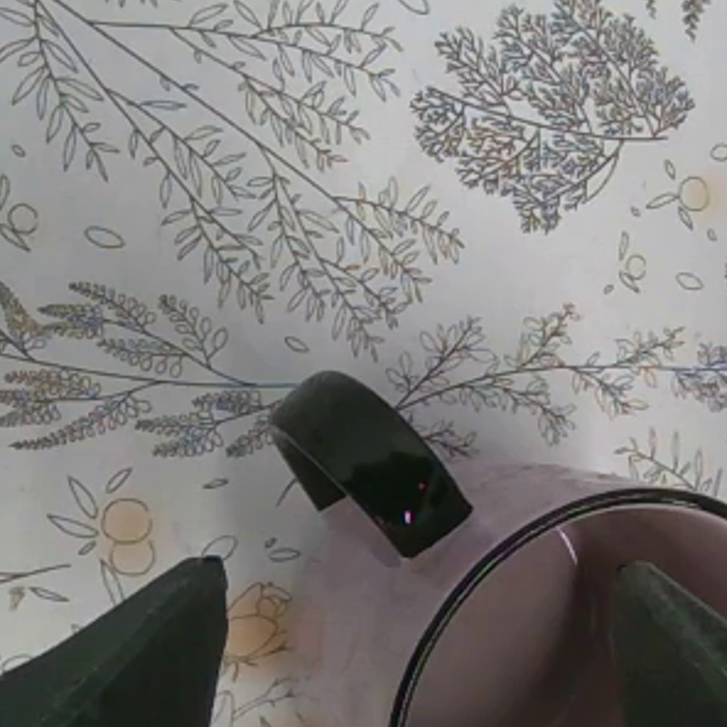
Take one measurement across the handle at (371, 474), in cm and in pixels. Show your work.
Real size ≈ 3.6 cm
Endpoints: (289, 392), (439, 542)
Apparent size = sqrt((439 - 289)^2 + (542 - 392)^2) = 212 px
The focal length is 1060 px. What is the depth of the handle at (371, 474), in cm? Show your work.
Distance from the camera = focal length * real size / apparent size = 1060 * 3.6 / 212 = 18.0 cm
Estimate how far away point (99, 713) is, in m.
0.093
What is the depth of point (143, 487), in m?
0.232
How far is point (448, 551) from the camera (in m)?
0.175
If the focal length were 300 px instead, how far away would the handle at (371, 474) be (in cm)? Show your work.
Distance from the camera = focal length * real size / apparent size = 300 * 3.6 / 212 = 5.1 cm
